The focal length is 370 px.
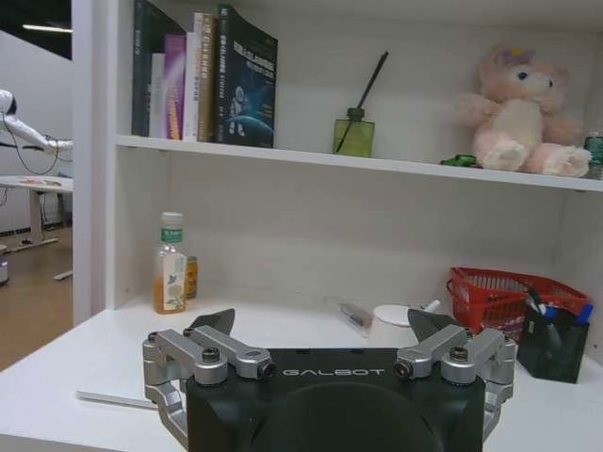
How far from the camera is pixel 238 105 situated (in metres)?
0.72

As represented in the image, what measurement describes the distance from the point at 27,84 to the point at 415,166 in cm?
498.5

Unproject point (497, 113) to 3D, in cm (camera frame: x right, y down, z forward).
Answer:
(38.5, -23.6, 73.5)

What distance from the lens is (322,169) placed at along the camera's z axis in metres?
0.77

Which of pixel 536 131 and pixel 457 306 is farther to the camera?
pixel 457 306

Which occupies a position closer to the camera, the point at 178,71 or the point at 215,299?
the point at 178,71

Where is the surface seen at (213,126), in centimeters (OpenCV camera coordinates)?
(-16.8, -19.6, 69.3)

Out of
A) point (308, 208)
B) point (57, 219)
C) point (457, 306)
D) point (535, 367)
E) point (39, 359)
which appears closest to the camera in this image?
point (39, 359)

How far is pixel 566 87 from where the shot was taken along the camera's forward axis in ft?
2.47

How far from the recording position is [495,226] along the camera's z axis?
0.86 m

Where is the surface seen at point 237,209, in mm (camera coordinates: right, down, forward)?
(-158, -53, 899)

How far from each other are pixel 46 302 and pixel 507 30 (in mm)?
2875

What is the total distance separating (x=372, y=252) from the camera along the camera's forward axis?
2.924 feet

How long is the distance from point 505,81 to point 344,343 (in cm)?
60.6

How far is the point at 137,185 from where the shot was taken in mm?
747

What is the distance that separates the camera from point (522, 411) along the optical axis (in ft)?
1.70

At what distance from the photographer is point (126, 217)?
723 mm

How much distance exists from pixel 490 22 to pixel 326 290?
687 millimetres

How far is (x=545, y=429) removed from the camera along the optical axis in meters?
0.48

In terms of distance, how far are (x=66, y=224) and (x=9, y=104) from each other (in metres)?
1.41

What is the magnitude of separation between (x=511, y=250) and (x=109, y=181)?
34.33 inches

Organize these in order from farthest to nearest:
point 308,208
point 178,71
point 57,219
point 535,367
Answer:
point 57,219
point 308,208
point 178,71
point 535,367

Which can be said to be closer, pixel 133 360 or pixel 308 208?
pixel 133 360
